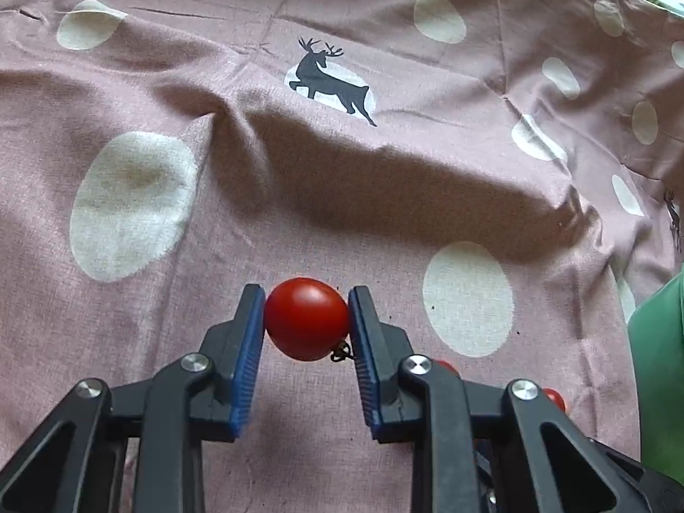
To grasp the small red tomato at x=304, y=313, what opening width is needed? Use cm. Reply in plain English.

To grasp the small red tomato at x=304, y=313, the gripper must open about 2.7 centimeters.

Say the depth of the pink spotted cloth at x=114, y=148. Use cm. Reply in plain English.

Relative to the camera, the pink spotted cloth at x=114, y=148 sits at a depth of 14.3 centimeters.

